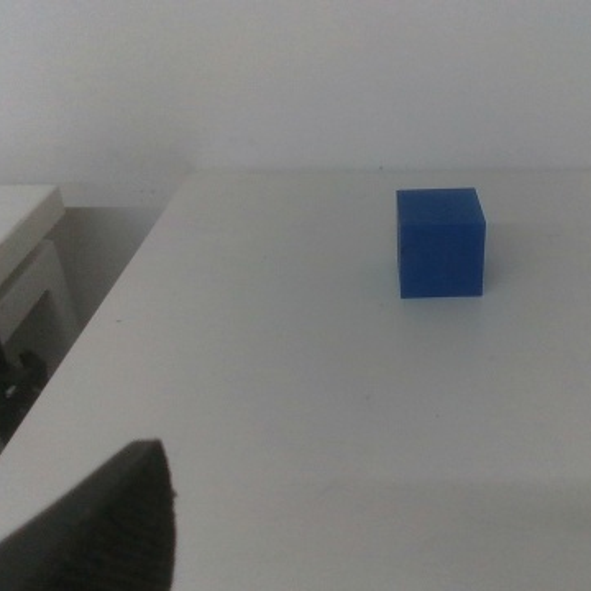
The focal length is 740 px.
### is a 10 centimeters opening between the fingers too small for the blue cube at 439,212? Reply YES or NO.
NO

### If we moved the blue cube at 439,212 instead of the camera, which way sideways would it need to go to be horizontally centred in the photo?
Left

